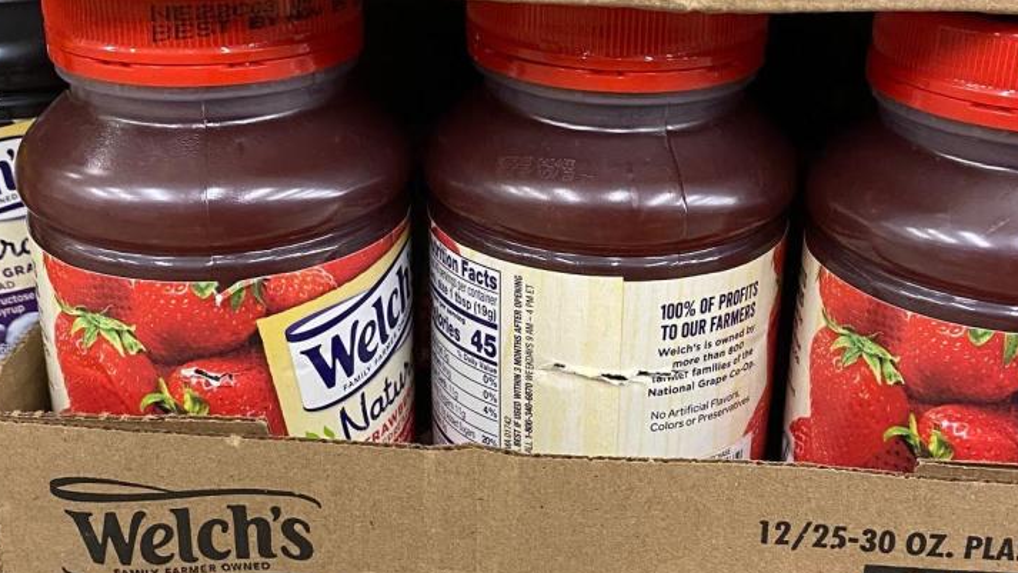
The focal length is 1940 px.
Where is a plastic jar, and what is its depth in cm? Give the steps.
Location: (606, 235)
Edge pixels: (597, 453), (614, 12)
Span in pixels = sqrt((614 - 597)^2 + (453 - 12)^2) = 441 px
Physical span: about 11.3 cm
Depth = focal length * physical span / span in pixels = 1940 * 11.3 / 441 = 49.7 cm
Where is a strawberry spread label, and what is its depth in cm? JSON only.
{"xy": [968, 387], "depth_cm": 48.4}
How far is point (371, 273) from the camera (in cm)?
51.0
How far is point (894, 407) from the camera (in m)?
0.495
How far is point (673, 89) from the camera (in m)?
0.480
